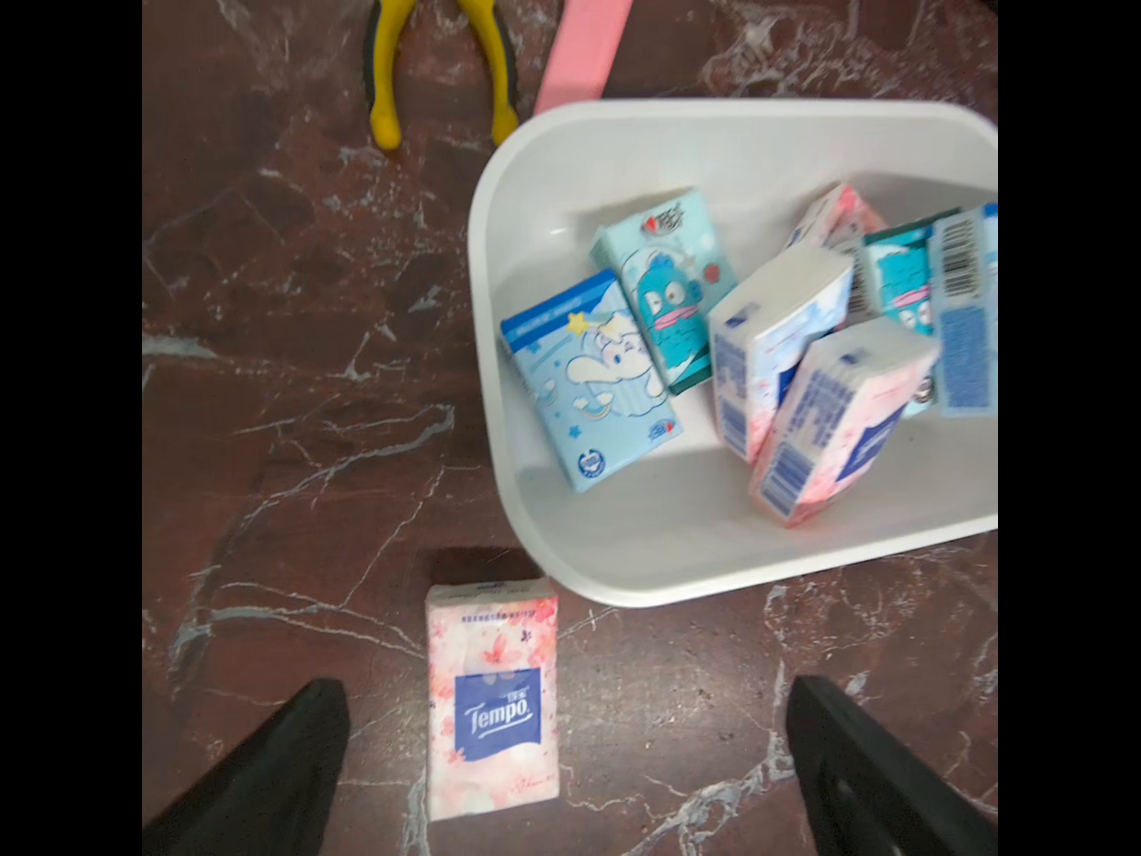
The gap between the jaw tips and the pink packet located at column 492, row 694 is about 4.0 inches.
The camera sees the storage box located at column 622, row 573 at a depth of 6.7 inches.
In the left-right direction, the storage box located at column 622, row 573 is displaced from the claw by 0.8 inches to the right.
